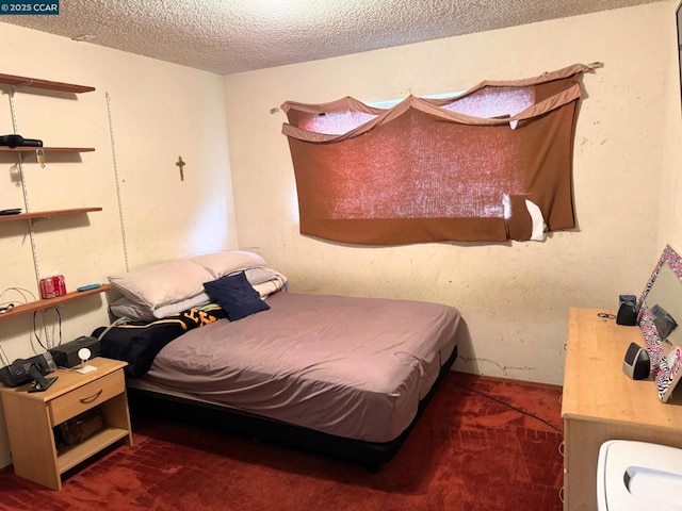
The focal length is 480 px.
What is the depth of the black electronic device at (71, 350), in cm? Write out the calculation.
Opposite edges: (53, 361), (99, 340)
True span ≈ 28.3 cm
Apparent span = √((99 - 53)² + (361 - 340)²) = 51 px
Distance from the camera = focal length × true span / apparent span = 480 × 28.3 / 51 = 266.4 cm
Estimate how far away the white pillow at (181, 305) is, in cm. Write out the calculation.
Opposite edges: (153, 315), (209, 297)
True span ≈ 39.8 cm
Apparent span = √((209 - 153)² + (315 - 297)²) = 59 px
Distance from the camera = focal length × true span / apparent span = 480 × 39.8 / 59 = 323.8 cm
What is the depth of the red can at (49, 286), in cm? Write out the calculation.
Opposite edges: (49, 277), (49, 298)
True span ≈ 12.8 cm
Apparent span = 298 - 277 = 21 px
Distance from the camera = focal length × true span / apparent span = 480 × 12.8 / 21 = 292.6 cm
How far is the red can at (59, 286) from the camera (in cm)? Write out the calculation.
Opposite edges: (58, 274), (62, 295)
True span ≈ 12.7 cm
Apparent span = √((62 - 58)² + (295 - 274)²) = 21 px
Distance from the camera = focal length × true span / apparent span = 480 × 12.7 / 21 = 290.3 cm
